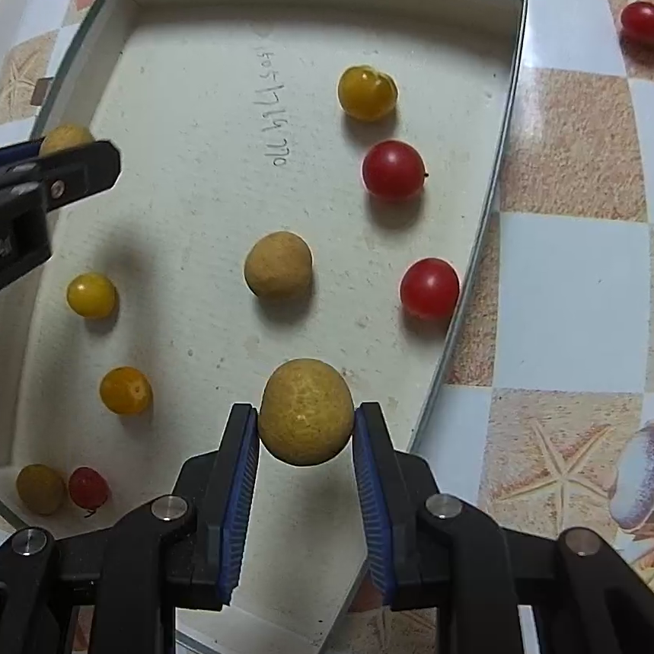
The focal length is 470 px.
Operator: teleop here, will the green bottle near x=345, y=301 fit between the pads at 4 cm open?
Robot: The camera can't see the green bottle from here.
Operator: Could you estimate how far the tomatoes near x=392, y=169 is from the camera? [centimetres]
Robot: ~15.5 cm.
